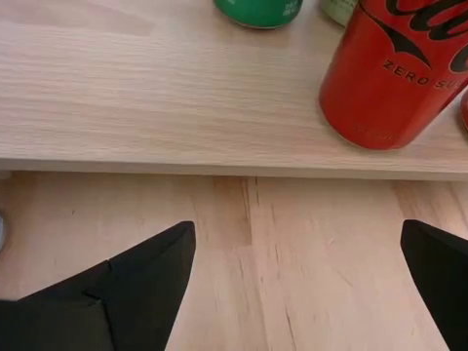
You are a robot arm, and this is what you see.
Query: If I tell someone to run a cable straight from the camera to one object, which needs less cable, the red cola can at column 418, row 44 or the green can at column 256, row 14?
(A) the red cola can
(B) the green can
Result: A
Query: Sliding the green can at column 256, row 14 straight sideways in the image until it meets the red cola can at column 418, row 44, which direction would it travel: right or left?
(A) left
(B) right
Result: B
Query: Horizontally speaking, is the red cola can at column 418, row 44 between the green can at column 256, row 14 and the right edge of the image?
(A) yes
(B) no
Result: A
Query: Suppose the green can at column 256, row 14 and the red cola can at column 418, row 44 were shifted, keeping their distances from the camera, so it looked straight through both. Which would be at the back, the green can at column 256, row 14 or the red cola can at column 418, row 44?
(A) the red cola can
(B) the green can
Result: B
